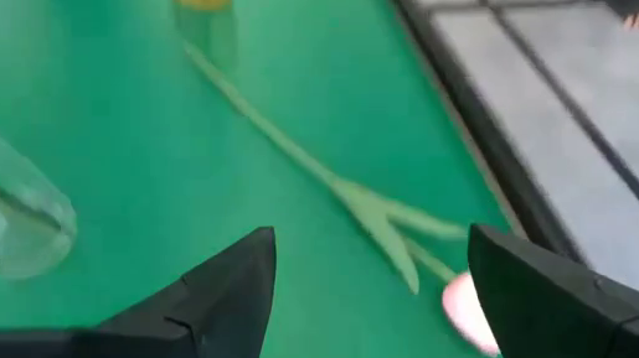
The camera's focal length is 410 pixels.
(1) fingertips—the dark frame rail at x=491, y=144 distance, in cm? Just the number.
Solution: 26.2
